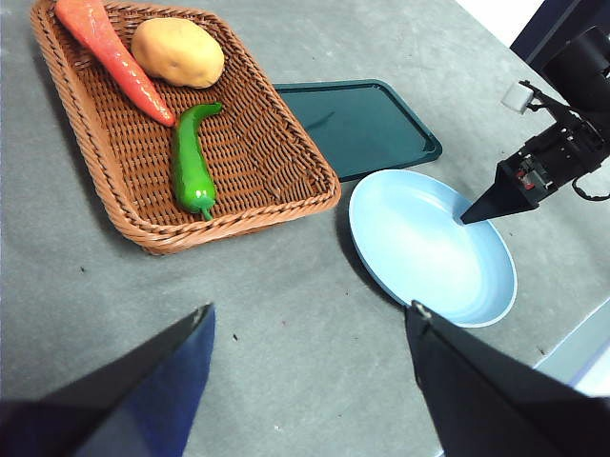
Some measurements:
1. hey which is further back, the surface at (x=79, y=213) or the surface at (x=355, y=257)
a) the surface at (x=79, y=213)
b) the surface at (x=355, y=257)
b) the surface at (x=355, y=257)
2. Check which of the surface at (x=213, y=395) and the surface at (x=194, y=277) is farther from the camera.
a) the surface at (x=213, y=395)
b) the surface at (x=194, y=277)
b) the surface at (x=194, y=277)
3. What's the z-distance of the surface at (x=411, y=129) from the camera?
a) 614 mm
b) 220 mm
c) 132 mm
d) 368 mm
a) 614 mm
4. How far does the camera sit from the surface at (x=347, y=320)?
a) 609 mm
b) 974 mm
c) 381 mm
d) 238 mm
c) 381 mm
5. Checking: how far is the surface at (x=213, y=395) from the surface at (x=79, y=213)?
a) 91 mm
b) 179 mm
b) 179 mm
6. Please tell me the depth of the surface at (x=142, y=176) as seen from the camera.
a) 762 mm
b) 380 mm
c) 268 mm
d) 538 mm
b) 380 mm
